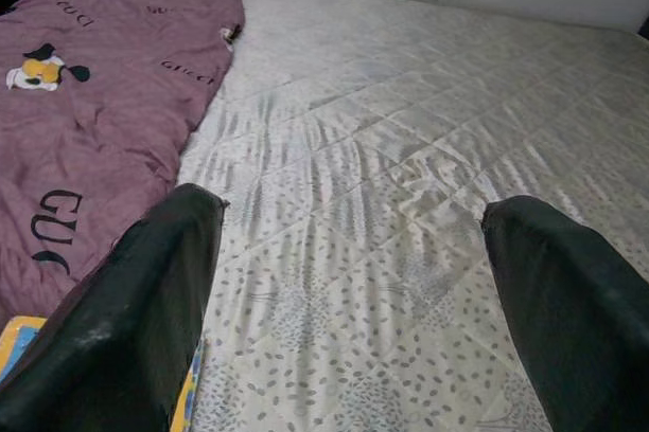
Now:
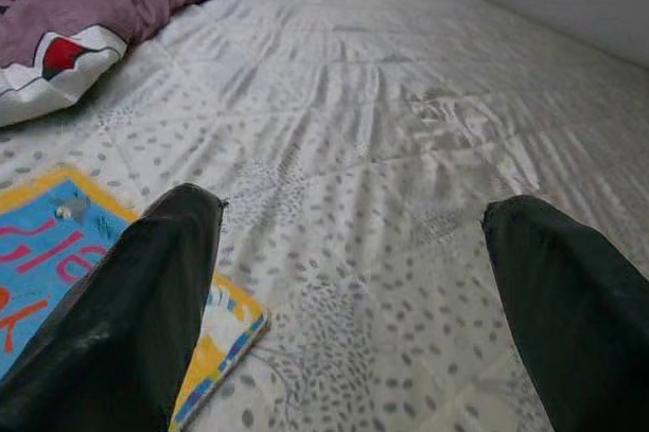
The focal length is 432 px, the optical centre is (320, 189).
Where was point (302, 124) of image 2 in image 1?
[310, 233]
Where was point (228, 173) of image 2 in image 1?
[269, 303]
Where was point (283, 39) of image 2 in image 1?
[272, 141]
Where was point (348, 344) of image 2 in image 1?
[387, 423]
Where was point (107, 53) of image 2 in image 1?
hidden
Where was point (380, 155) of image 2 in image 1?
[375, 241]
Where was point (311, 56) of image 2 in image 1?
[299, 151]
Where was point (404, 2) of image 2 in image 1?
[362, 44]
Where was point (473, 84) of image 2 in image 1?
[438, 123]
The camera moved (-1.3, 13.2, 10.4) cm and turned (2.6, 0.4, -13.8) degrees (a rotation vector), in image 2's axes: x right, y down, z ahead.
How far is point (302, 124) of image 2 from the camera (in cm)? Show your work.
In image 1: (310, 233)
Lens distortion: small
Corrected for the turn = (310, 233) rotated by (-2.6, -0.4, 13.8) degrees = (294, 249)
Disparity in y = 249 - 124 = 125 px
Pixels from centre = 249 - 189 = 60 px
Depth = (focal length * move down - pixels from centre * move ahead) / disparity = (432 * 13.2 - 60 * 10.4) / 125 = (5702.4 - 624) / 125 = 5078.4 / 125 = 40.6 cm
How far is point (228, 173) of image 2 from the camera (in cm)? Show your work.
In image 1: (269, 303)
Lens distortion: small
Corrected for the turn = (269, 303) rotated by (-2.6, -0.4, 13.8) degrees = (237, 308)
Disparity in y = 308 - 173 = 135 px
Pixels from centre = 308 - 189 = 119 px
Depth = (focal length * move down - pixels from centre * move ahead) / disparity = (432 * 13.2 - 119 * 10.4) / 135 = (5702.4 - 1237.6) / 135 = 4464.8 / 135 = 33.1 cm
